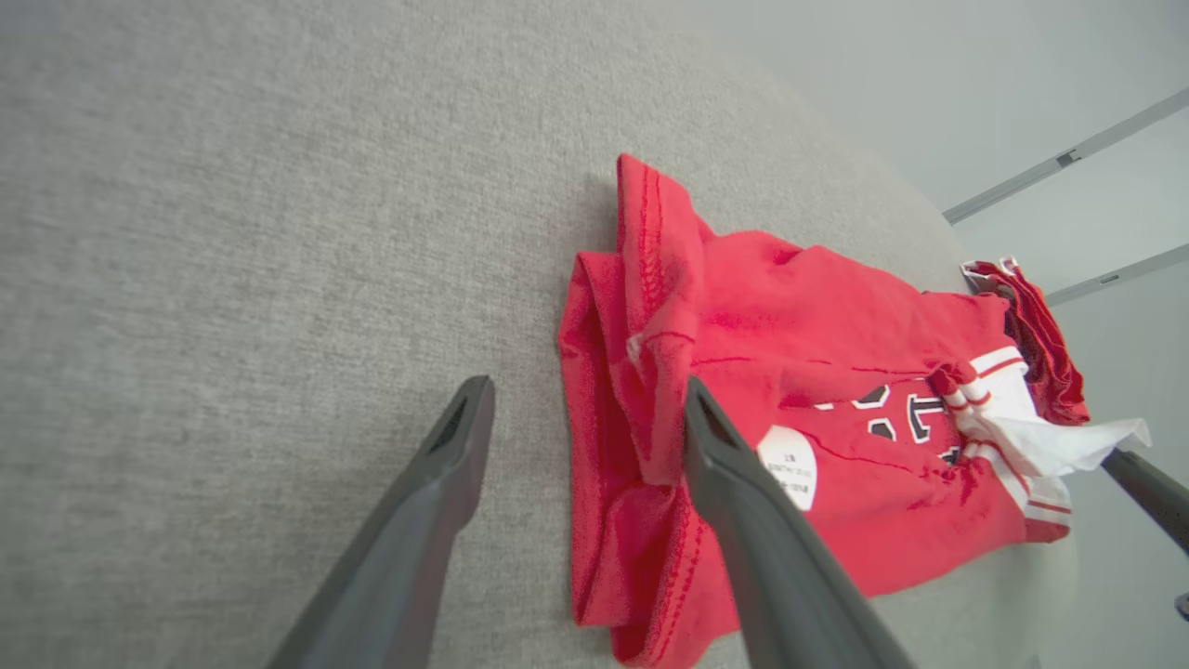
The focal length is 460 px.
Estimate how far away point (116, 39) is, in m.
0.10
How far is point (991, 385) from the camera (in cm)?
27.2
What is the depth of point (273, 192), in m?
0.11
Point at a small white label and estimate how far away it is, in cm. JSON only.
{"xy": [786, 452], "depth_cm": 14.8}
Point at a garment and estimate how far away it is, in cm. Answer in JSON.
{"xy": [828, 354], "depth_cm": 18.3}
